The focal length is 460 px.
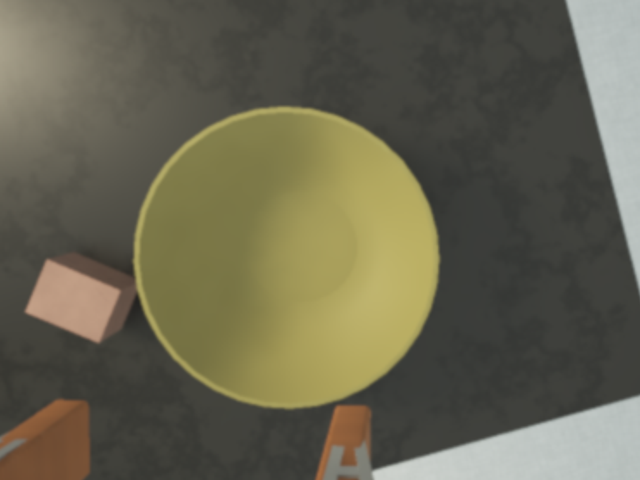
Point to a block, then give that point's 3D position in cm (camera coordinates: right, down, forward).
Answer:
[83, 296], at (-15.2, 3.5, 34.3)

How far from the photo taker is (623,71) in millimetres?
935

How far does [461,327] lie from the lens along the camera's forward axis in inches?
13.12

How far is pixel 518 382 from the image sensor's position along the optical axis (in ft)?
1.094

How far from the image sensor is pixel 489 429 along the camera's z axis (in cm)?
34.3

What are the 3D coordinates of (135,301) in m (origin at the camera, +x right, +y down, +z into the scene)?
(-0.129, 0.042, 0.367)

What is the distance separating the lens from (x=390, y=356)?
295 millimetres

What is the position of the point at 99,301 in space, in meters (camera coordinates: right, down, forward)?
(-0.142, 0.038, 0.342)

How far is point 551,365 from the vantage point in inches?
12.89

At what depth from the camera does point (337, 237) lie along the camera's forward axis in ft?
1.090

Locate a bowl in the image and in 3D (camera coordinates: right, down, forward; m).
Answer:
[287,258], at (-0.020, 0.011, 0.340)

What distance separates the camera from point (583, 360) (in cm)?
32.3
